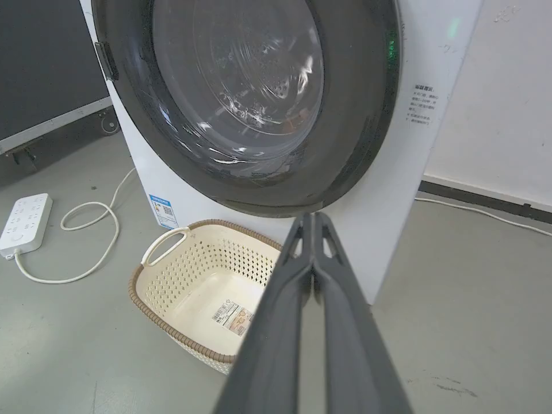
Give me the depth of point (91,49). Point (91,49) sits about 43 inches away.
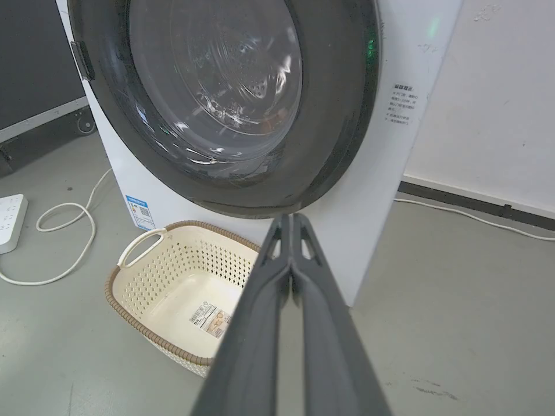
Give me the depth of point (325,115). Point (325,115) sits about 14 inches away.
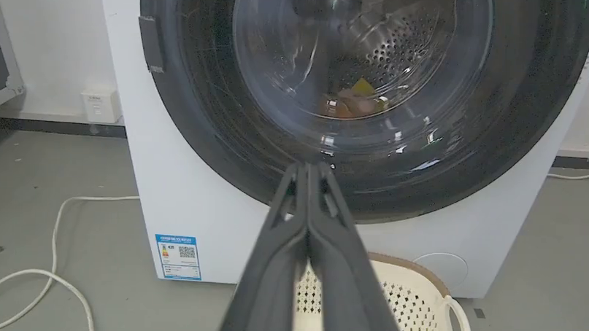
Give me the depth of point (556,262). Point (556,262) sits about 31 inches away.
